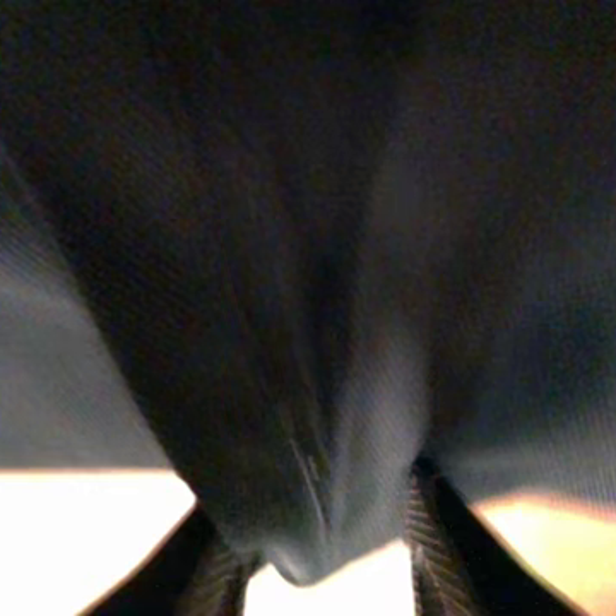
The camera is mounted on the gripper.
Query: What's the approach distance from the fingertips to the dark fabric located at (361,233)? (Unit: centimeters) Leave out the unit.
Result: 0.9
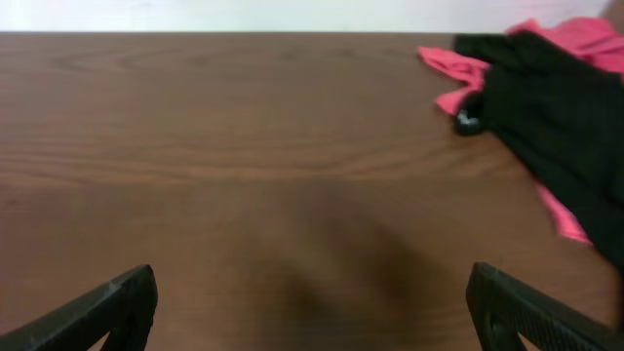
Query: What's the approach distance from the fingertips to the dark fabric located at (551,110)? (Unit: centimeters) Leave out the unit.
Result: 27.1
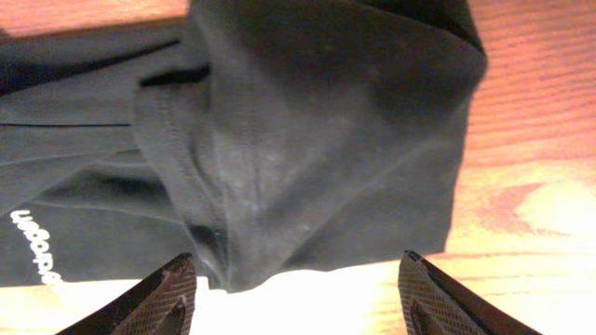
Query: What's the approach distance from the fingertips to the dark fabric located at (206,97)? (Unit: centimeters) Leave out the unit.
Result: 9.6
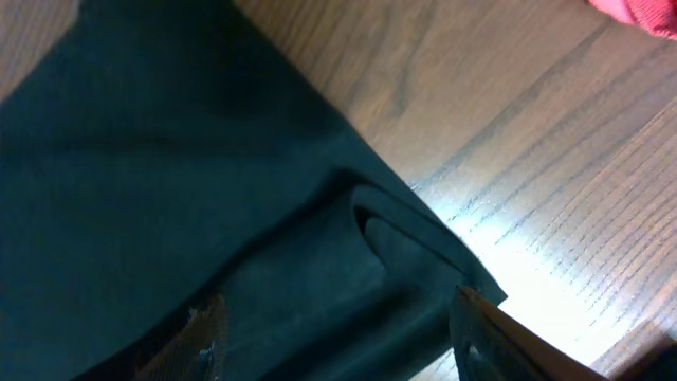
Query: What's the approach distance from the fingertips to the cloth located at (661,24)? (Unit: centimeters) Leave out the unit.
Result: 9.1
